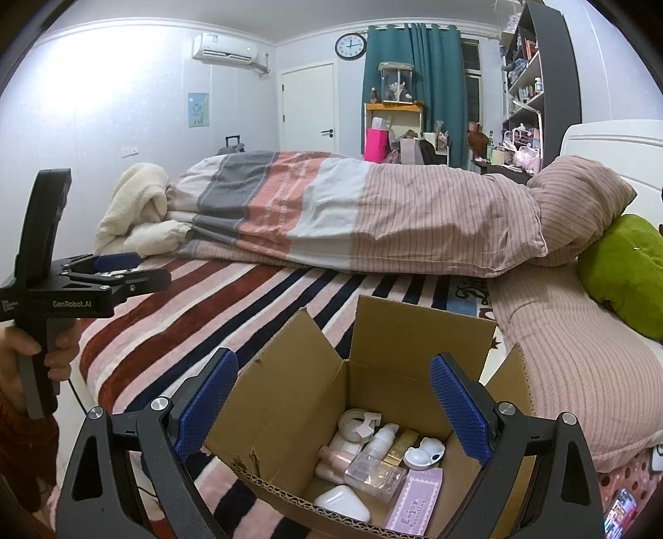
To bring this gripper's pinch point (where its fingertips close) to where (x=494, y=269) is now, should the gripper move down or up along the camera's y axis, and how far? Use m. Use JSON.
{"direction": "up", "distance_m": 0.063}

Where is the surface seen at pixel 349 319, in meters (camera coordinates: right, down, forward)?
(0.034, 0.067, 0.473)

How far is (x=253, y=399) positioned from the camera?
157 millimetres

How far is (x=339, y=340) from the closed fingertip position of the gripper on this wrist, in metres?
0.298

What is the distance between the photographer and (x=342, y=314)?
1.602 ft

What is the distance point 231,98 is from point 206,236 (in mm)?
2691

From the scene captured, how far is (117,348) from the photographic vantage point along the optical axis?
35.8 centimetres

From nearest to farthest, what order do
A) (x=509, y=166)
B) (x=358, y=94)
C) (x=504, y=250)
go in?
(x=504, y=250)
(x=509, y=166)
(x=358, y=94)

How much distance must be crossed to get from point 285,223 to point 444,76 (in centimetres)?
270.2

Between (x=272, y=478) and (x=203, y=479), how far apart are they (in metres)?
0.144

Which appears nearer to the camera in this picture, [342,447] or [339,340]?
[342,447]

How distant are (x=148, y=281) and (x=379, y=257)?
459 millimetres

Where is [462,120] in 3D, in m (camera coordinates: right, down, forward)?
(1.381, -1.704, 2.014)

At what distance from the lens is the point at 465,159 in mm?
2260

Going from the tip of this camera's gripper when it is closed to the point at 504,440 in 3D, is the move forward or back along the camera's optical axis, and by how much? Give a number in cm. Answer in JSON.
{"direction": "back", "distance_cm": 8.0}

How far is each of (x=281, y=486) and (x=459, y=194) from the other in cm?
57.6

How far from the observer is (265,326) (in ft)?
1.479

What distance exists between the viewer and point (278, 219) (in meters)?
0.642

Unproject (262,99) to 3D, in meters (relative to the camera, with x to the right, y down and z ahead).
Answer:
(-0.901, -2.415, 2.635)

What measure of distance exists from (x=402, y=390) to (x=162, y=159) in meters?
2.697

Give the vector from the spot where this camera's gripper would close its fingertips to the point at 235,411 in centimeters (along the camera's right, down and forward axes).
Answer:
(-6.2, 4.7, 1.2)

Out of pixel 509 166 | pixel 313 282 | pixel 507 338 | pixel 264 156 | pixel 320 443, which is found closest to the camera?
pixel 320 443

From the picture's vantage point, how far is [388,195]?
1.862 ft

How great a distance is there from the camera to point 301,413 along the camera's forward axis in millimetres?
187

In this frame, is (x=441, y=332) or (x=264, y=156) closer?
(x=441, y=332)

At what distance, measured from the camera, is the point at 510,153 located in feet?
3.623

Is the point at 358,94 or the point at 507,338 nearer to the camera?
the point at 507,338
